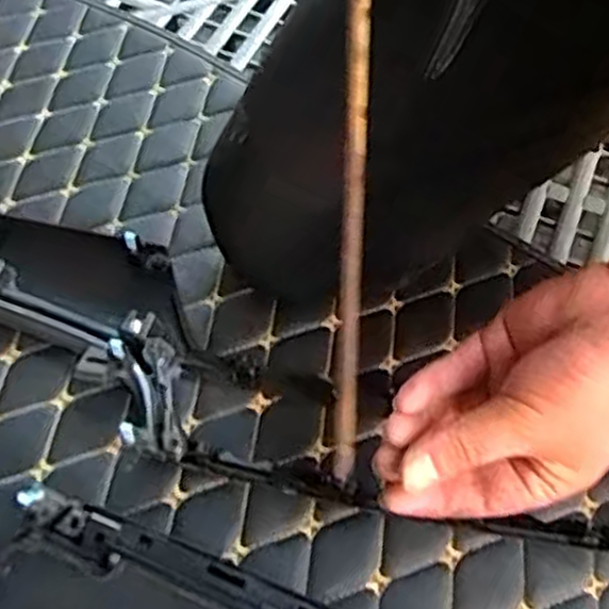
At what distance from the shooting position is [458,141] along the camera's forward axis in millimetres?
401

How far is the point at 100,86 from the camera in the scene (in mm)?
657

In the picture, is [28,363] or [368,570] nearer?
[368,570]

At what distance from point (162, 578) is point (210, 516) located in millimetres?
79

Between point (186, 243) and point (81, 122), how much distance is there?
149mm

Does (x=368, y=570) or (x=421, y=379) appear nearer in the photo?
(x=421, y=379)

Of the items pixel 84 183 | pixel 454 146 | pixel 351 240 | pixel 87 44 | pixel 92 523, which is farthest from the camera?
pixel 87 44

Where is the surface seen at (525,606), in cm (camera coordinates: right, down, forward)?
(12.8, 16.8, 46.5)

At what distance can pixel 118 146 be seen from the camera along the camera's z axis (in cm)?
62.8

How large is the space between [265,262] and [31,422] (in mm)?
187

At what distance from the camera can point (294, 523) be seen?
497 mm

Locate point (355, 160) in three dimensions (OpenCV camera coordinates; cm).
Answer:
(1.9, -5.5, 28.7)

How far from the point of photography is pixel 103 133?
63.6 centimetres

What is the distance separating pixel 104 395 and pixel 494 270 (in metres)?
0.28

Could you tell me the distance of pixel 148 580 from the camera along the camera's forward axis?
426mm

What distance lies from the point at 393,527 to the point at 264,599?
95 mm

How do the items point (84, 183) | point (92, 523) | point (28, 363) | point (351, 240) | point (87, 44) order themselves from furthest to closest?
point (87, 44)
point (84, 183)
point (28, 363)
point (92, 523)
point (351, 240)

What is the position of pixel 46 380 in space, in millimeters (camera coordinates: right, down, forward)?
(-164, 44, 546)

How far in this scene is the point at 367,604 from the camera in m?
0.47

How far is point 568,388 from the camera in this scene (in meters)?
0.32

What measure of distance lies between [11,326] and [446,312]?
0.30 m

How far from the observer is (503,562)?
47.6cm

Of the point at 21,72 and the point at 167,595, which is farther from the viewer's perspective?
the point at 21,72
